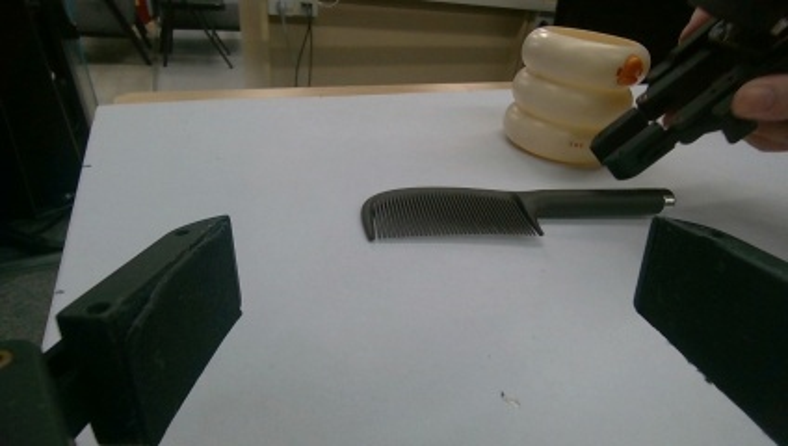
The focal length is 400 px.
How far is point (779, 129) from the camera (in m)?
0.267
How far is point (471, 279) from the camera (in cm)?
22.0
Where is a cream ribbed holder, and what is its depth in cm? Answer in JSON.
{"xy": [580, 71], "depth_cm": 31.3}
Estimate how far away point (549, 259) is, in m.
0.243
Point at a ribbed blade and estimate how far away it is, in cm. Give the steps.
Pixel: (422, 210)
Edge pixels: (363, 215), (524, 210)
Apparent size = √((524 - 363)² + (215 - 210)²) = 161 px
Actual size ≈ 10.7 cm
Depth = focal length · actual size / apparent size = 400 · 10.7 / 161 = 26.6 cm
